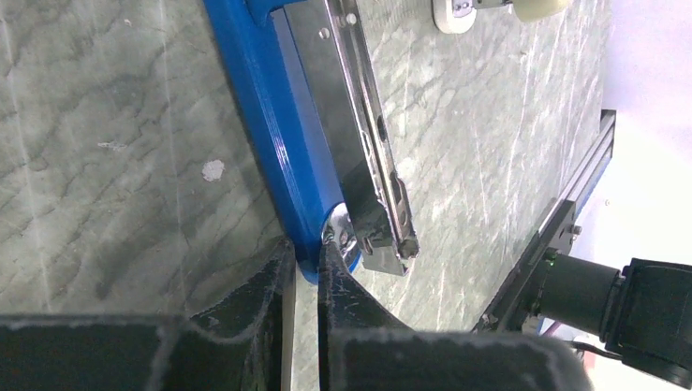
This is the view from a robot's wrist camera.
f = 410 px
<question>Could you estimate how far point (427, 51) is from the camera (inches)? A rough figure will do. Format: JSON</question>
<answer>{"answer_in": 8}</answer>
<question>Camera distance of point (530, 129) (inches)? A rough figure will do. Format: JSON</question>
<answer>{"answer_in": 13}</answer>
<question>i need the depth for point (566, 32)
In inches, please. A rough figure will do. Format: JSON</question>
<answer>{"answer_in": 14}</answer>
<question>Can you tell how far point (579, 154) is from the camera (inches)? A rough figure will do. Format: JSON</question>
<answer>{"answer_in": 18}</answer>
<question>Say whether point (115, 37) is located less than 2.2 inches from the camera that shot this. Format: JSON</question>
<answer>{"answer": false}</answer>
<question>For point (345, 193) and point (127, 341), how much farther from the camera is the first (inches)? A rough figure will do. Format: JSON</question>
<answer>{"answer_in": 4}</answer>
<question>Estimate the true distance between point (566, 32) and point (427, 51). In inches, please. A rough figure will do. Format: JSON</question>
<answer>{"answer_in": 9}</answer>
